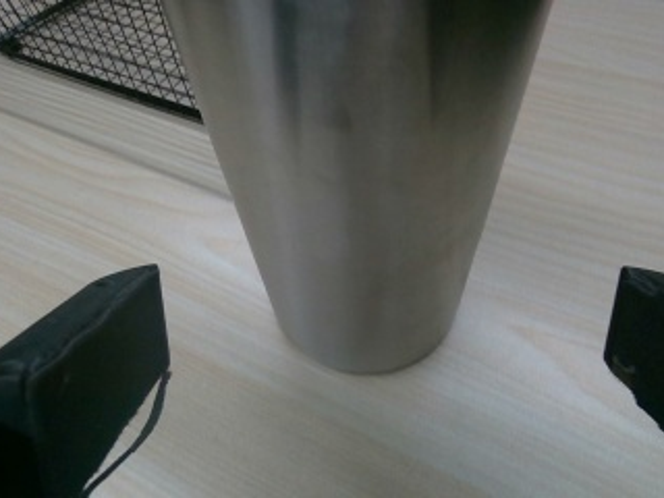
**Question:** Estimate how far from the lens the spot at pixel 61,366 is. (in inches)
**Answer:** 2.4 in or so.

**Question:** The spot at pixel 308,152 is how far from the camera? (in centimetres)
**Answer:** It's roughly 10.0 cm from the lens.

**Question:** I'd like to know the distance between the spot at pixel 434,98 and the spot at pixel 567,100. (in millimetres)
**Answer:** Approximately 257 mm.

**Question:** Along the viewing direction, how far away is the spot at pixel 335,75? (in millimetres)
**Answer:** It's 84 mm away.

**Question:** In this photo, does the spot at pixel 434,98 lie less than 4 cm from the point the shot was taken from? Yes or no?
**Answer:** no

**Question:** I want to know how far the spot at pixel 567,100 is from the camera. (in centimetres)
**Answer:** 29.6 cm or so.

